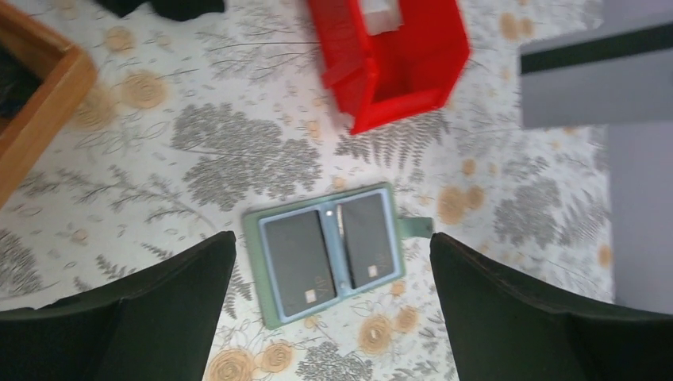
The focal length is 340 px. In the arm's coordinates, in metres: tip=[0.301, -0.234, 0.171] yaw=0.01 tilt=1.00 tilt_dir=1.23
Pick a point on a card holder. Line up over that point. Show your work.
Card holder: at (323, 242)
Spot straight below the gripper: (245, 221)
Gap right in the picture ~ 0.070 m
Gap up in the picture ~ -0.021 m
Picture right, in the arm's axes = (cos(yaw), sin(yaw)) = (cos(0.01), sin(0.01)) = (1.000, 0.010)
Picture up, in the arm's axes = (-sin(yaw), cos(yaw)) = (-0.010, 1.000)
Move = gap right * picture right + gap up * picture up = 0.070 * (1.000, 0.010) + (-0.021) * (-0.010, 1.000) = (0.070, -0.020) m
New position = tip + move = (0.301, -0.234) + (0.070, -0.020) = (0.371, -0.254) m
Distance to move = sqrt(0.070**2 + (-0.020)**2) = 0.073 m
Already lined up (within 0.02 m)? 0.073 >= 0.02, so no
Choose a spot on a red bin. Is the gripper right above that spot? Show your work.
Red bin: at (391, 75)
Spot straight below the gripper: (245, 221)
Gap right in the picture ~ 0.153 m
Gap up in the picture ~ 0.153 m
Picture right, in the arm's axes = (cos(yaw), sin(yaw)) = (cos(0.01), sin(0.01)) = (1.000, 0.010)
Picture up, in the arm's axes = (-sin(yaw), cos(yaw)) = (-0.010, 1.000)
Move = gap right * picture right + gap up * picture up = 0.153 * (1.000, 0.010) + 0.153 * (-0.010, 1.000) = (0.151, 0.155) m
New position = tip + move = (0.301, -0.234) + (0.151, 0.155) = (0.452, -0.079) m
Distance to move = sqrt(0.151**2 + 0.155**2) = 0.216 m
Lined up (within 0.02 m)? 0.216 >= 0.02, so no
